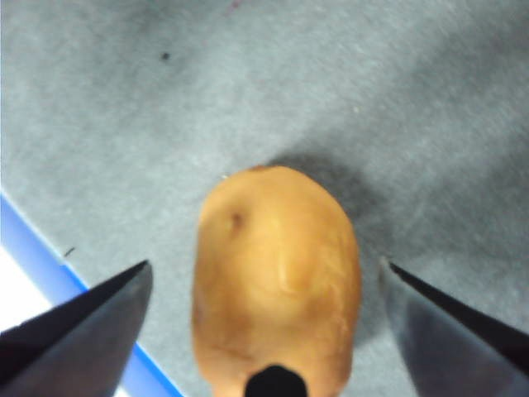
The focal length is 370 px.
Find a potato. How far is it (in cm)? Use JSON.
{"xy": [276, 285], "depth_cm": 10.0}
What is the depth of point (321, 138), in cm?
15.0
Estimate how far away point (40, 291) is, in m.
0.190
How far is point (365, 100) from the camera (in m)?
0.144
